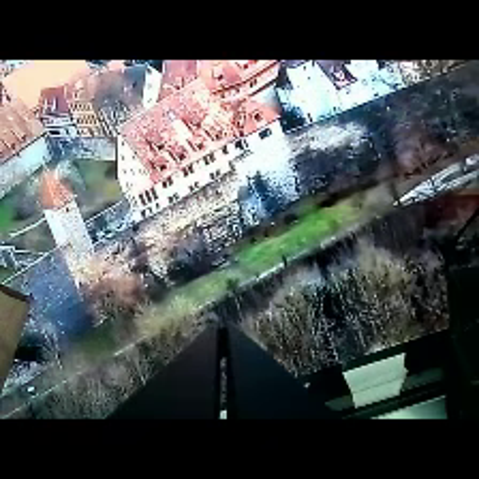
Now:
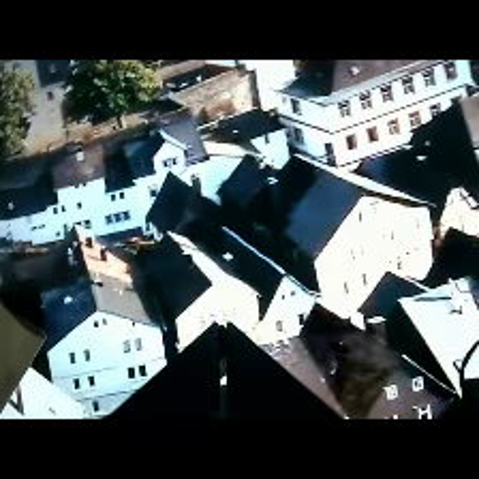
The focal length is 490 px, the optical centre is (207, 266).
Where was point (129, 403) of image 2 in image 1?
on the gripper
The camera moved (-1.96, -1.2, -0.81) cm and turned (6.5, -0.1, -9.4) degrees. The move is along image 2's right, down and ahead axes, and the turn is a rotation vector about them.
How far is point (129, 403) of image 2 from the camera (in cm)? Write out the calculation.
In image 1: it moves with the camera, so can't triangulate
Estimated depth: about 10.8 cm
